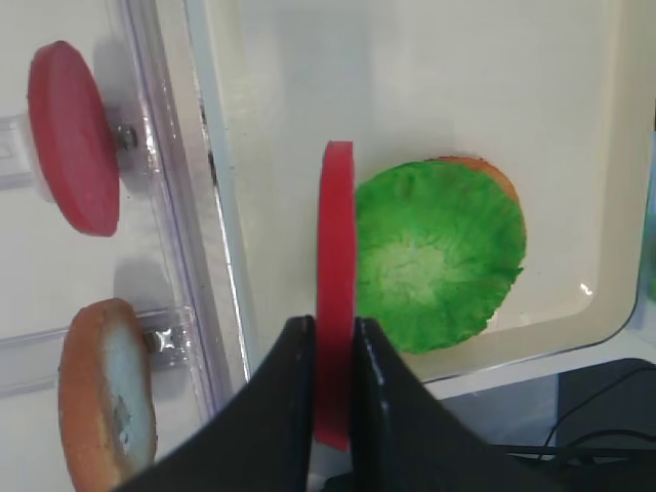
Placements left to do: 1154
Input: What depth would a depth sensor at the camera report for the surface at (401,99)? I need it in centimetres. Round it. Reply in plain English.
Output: Approximately 28 cm.
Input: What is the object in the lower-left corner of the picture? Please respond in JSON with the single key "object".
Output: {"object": "bread slice with a brown crust"}
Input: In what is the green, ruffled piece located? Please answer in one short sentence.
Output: The green, ruffled piece is in a cream-coloured tray.
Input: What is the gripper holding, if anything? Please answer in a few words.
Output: A thin red slice
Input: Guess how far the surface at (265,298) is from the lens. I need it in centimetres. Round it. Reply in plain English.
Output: The camera is 30 cm from the surface at (265,298).
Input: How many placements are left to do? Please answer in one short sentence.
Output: There are 1154 placements left to do.
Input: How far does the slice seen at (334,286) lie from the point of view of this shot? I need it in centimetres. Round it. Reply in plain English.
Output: Depth: 10 cm.
